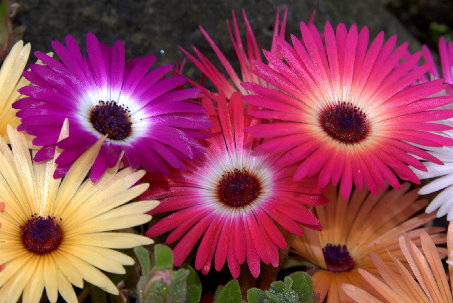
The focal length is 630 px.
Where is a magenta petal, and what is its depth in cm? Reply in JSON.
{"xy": [99, 164], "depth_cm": 12.2}
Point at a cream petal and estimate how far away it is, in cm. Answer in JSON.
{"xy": [47, 177], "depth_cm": 12.9}
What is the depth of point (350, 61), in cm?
14.3
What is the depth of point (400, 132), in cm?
13.7
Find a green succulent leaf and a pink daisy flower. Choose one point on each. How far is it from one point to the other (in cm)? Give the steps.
Green succulent leaf: at (143, 260), depth: about 11.3 cm
Pink daisy flower: at (109, 108), depth: about 13.8 cm
Difference across the image: about 3.1 cm
Depth difference = 13.8 - 11.3 = 2.5 cm
Total distance = sqrt(difference across the image^2 + depth difference^2) = sqrt(3.1^2 + 2.5^2) = 4.0 cm
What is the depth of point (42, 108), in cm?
12.5
